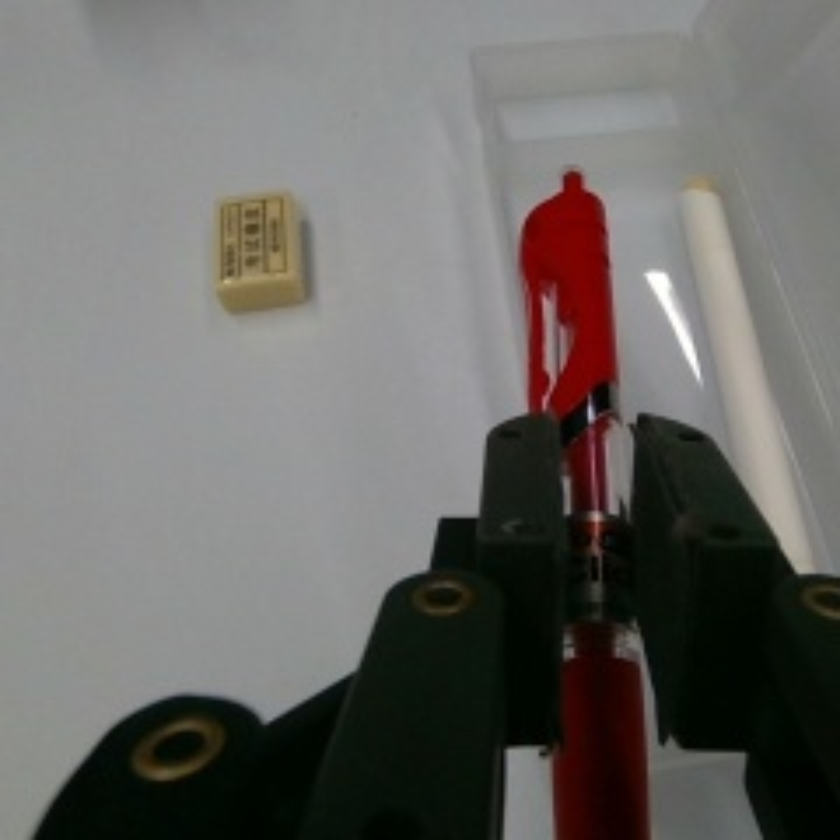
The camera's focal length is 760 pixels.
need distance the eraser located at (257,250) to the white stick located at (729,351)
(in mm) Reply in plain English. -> The eraser located at (257,250) and the white stick located at (729,351) sit about 132 mm from each other.
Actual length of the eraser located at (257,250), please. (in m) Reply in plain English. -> A ruler laid along the eraser located at (257,250) would read about 0.034 m.
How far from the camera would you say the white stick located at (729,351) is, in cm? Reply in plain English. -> The white stick located at (729,351) is at a depth of 20.0 cm.
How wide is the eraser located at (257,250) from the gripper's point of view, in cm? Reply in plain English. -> A gripper closing on the eraser located at (257,250) needs an opening of about 2.4 cm.
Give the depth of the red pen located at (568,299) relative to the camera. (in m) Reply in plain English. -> The red pen located at (568,299) has a depth from the camera of 0.107 m.
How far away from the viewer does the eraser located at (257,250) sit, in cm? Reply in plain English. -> Measured from the camera, the eraser located at (257,250) is 21.1 cm away.
